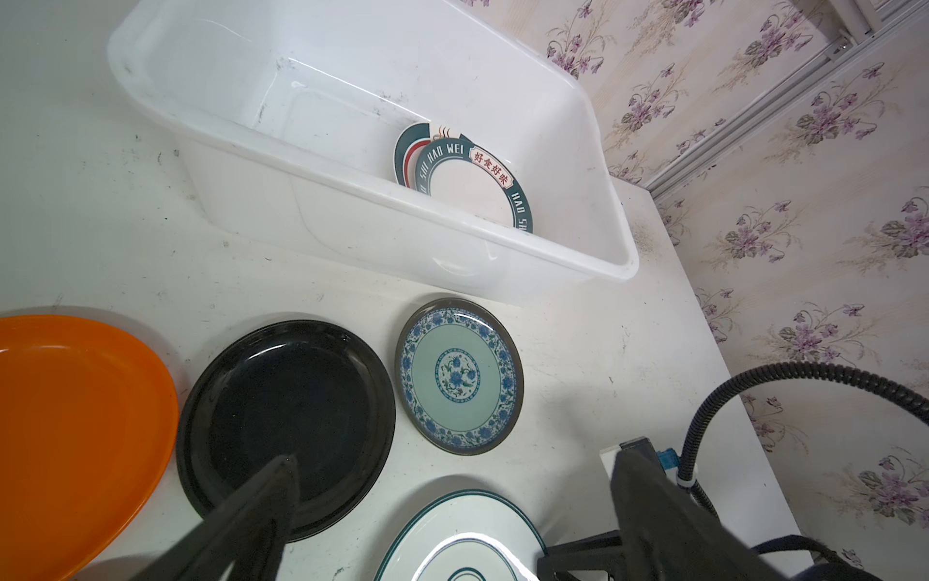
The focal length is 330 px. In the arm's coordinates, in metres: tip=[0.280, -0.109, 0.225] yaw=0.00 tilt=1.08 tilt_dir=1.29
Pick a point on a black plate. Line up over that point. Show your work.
Black plate: pixel (287, 402)
Going straight down, the gripper lands at: (339, 486)
Gap right in the picture ≈ -0.051 m
Gap up in the picture ≈ 0.053 m
Picture right, in the arm's axes = (cos(yaw), sin(yaw)) = (cos(0.00), sin(0.00)) = (1.000, 0.000)
Picture up, in the arm's axes = (-sin(yaw), cos(yaw)) = (0.000, 1.000)
Move = gap right × picture right + gap up × picture up = -0.051 × (1.000, 0.000) + 0.053 × (0.000, 1.000) = (-0.051, 0.053) m
Goal = tip + move = (0.280, -0.109) + (-0.051, 0.053) = (0.229, -0.056) m
Distance to move = √((-0.051)² + 0.053²) = 0.074 m
Lined up before the move (within 0.02 m)? 0.074 ≥ 0.02, so no
